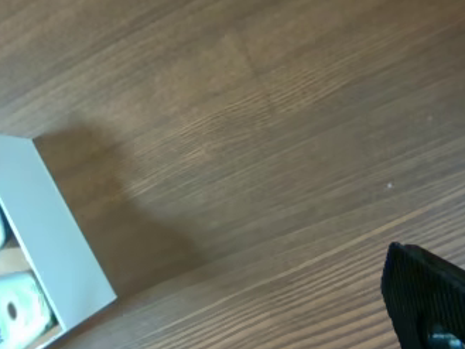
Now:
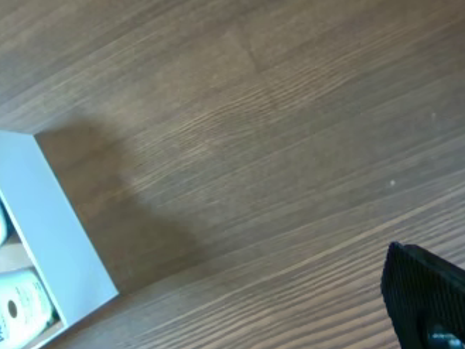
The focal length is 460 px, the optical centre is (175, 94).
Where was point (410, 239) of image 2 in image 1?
[408, 241]
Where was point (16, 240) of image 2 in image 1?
[14, 245]
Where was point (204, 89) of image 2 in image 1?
[202, 93]
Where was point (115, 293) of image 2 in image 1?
[113, 296]
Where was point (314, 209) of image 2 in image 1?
[312, 213]
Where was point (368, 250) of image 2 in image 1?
[366, 253]
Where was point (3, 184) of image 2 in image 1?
[1, 188]
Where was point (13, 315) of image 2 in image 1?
[12, 317]
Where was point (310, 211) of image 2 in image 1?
[307, 214]
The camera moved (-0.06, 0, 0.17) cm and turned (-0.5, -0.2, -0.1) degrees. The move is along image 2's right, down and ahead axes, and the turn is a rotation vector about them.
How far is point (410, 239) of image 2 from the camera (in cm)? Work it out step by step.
In image 1: (408, 241)
Lens distortion: small
Without the rotation = (408, 241) rotated by (0.5, 0.2, 0.1) degrees = (409, 237)
Parallax in y = 237 - 239 = -2 px, too small to triangulate
Depth by eye: about 38.1 cm
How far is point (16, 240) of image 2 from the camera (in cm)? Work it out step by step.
In image 1: (14, 245)
Lens distortion: small
Without the rotation = (14, 245) rotated by (0.5, 0.2, 0.1) degrees = (16, 240)
Parallax in x = 16 - 16 = 0 px, too small to triangulate
Depth by eye: about 46.7 cm
